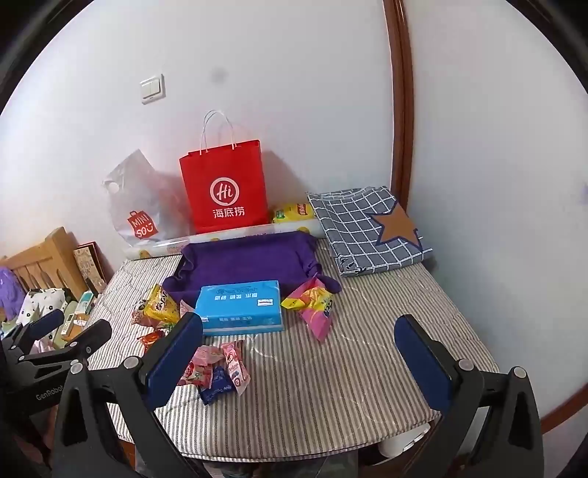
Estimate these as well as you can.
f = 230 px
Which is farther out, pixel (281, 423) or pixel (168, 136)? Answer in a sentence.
Of the pair pixel (281, 423) and pixel (168, 136), the one farther out is pixel (168, 136).
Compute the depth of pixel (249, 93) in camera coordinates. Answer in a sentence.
Along the camera's viewing axis, pixel (249, 93) is 0.548 meters out.
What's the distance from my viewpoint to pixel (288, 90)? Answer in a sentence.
Seen from the camera, pixel (288, 90) lies at a depth of 0.559 meters.
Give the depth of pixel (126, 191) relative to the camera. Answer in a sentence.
From the lens, pixel (126, 191) is about 0.480 meters away.
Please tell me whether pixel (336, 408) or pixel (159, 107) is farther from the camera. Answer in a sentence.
Of pixel (336, 408) and pixel (159, 107), the one with the larger depth is pixel (159, 107).
